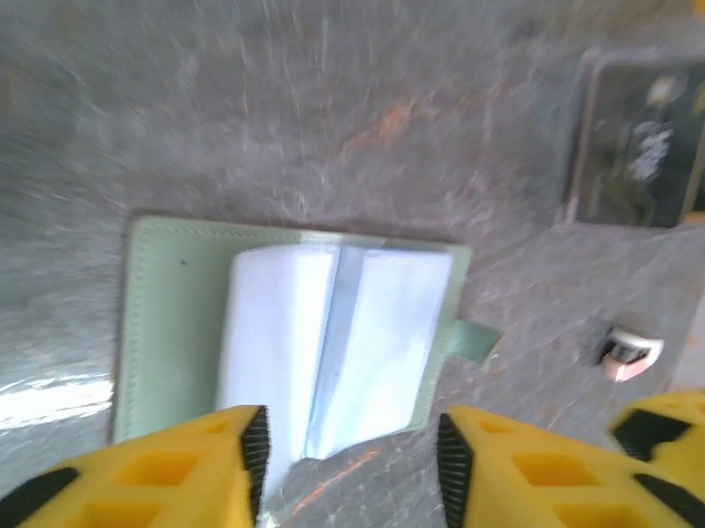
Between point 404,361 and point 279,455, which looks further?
point 404,361

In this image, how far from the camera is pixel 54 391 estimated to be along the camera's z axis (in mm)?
130

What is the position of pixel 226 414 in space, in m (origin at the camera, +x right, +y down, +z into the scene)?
(-0.023, 0.029, 0.084)

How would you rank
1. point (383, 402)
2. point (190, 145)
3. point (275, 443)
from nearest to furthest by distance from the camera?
point (190, 145)
point (275, 443)
point (383, 402)

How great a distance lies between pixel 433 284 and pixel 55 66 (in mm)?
162

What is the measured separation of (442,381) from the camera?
9.85 inches

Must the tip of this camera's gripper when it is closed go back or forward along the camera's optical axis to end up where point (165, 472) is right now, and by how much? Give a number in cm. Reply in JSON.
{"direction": "back", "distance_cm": 2.2}

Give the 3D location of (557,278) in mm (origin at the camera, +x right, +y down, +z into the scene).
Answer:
(146, 10, 299)

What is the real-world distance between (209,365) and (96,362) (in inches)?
1.38

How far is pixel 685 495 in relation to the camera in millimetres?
58

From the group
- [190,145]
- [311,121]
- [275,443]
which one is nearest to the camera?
[190,145]

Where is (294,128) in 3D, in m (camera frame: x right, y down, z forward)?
(-0.018, -0.048, 0.152)

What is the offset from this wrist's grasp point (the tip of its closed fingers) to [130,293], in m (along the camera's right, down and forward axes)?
(-0.067, -0.026, 0.038)

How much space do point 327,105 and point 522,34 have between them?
0.12 metres

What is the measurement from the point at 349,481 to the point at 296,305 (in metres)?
0.12

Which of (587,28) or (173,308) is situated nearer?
(173,308)

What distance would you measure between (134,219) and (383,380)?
0.425 feet

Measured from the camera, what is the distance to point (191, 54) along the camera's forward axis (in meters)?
0.13

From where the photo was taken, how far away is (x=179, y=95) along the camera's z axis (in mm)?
128

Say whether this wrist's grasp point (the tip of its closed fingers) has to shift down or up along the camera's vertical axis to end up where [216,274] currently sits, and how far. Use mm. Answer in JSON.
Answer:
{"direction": "up", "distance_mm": 32}

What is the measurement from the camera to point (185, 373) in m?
0.15

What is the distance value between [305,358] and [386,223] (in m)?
0.07

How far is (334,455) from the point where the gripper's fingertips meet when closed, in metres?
0.13

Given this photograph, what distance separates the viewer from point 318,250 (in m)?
0.17

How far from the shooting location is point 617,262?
1.157 feet

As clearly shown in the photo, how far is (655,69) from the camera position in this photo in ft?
0.74

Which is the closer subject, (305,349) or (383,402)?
(305,349)
